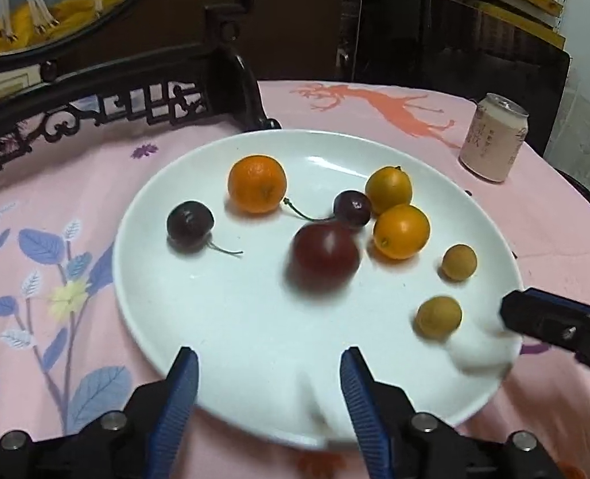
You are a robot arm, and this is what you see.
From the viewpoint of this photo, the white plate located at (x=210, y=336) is 17.5cm away.
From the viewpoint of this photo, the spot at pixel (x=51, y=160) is 28.3cm away.
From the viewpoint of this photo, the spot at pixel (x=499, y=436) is 15.3cm away.
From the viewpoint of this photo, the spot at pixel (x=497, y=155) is 33.5cm away.
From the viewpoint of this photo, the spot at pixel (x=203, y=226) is 21.0cm away.
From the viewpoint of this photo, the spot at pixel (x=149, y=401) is 8.1cm away.
